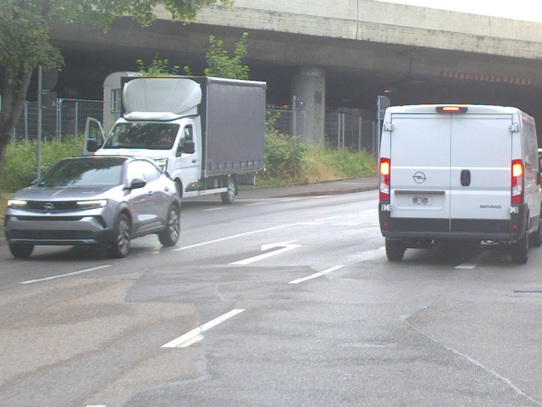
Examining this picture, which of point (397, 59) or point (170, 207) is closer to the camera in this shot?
point (170, 207)

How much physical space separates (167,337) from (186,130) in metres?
23.9

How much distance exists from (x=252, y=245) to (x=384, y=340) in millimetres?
12627

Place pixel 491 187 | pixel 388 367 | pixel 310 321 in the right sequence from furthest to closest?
pixel 491 187 → pixel 310 321 → pixel 388 367

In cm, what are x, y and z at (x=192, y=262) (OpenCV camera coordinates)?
(-114, 85, 2196)

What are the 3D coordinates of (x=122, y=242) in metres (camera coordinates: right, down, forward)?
(-2.23, 0.59, 22.73)

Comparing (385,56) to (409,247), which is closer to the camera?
(409,247)

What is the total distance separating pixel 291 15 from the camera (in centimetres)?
6142

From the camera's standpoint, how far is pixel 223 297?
54.3 ft

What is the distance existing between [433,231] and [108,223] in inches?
201

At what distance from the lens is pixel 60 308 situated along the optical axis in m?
15.5

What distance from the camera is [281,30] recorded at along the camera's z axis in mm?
61219

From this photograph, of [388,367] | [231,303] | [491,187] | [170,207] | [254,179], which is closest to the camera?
[388,367]

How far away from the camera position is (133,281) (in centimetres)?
1861

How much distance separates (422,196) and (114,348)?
8986 mm

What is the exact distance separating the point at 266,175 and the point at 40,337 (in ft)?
95.0

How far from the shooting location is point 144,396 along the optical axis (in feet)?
32.7

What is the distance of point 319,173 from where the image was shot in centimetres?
5086

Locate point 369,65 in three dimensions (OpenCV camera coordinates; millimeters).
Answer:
(4396, -6141, 67200)

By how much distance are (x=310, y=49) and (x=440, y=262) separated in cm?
4417

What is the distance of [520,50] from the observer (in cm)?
6902

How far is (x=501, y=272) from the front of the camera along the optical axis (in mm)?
20228

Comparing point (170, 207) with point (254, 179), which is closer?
point (170, 207)
